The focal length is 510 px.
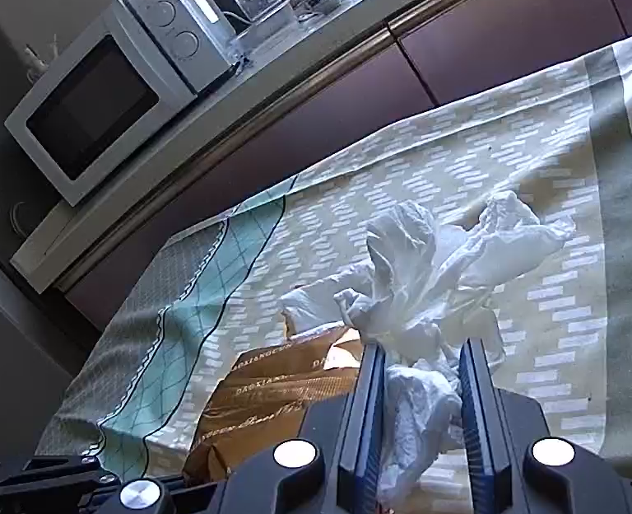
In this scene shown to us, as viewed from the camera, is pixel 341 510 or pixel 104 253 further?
pixel 104 253

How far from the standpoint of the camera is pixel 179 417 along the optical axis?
0.317 metres

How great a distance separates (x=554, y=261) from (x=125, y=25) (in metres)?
0.849

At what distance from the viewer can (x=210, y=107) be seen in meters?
0.707

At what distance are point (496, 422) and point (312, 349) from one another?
98 mm

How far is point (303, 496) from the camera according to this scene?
77 millimetres

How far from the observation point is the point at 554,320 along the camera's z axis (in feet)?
0.604

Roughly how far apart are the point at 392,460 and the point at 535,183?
0.182 meters

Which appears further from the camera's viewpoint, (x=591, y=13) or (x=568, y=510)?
(x=591, y=13)

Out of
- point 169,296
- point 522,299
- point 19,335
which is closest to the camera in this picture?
point 522,299

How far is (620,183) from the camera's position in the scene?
207mm

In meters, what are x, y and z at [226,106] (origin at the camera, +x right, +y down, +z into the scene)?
(-0.135, -0.214, 0.707)

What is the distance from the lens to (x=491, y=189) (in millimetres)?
270

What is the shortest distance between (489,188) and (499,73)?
0.500 meters

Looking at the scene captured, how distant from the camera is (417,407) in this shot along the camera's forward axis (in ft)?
0.373

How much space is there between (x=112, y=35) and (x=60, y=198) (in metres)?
0.398

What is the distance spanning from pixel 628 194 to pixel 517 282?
2.69 inches

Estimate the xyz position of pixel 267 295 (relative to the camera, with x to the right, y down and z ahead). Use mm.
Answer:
(-35, 27, 358)

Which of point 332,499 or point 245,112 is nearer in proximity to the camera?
point 332,499

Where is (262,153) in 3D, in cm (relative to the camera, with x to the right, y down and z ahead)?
(-8.3, -15.2, 74.4)

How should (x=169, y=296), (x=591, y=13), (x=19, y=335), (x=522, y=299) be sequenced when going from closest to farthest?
(x=522, y=299)
(x=169, y=296)
(x=591, y=13)
(x=19, y=335)

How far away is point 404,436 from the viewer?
0.112 metres

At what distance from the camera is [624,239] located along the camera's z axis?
0.608ft
